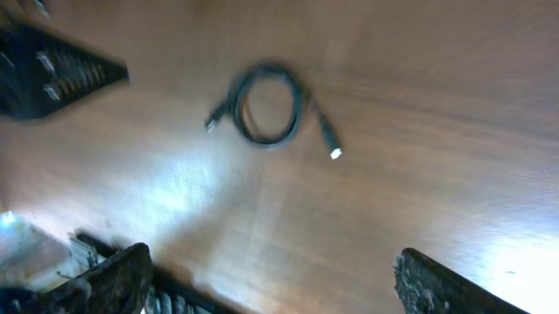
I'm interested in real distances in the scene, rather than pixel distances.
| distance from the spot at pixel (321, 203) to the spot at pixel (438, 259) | 4.9 inches. |
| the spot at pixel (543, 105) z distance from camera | 8.1 inches. |
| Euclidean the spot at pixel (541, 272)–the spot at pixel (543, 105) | 5.5 inches. |
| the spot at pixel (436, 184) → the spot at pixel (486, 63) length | 4.2 inches. |
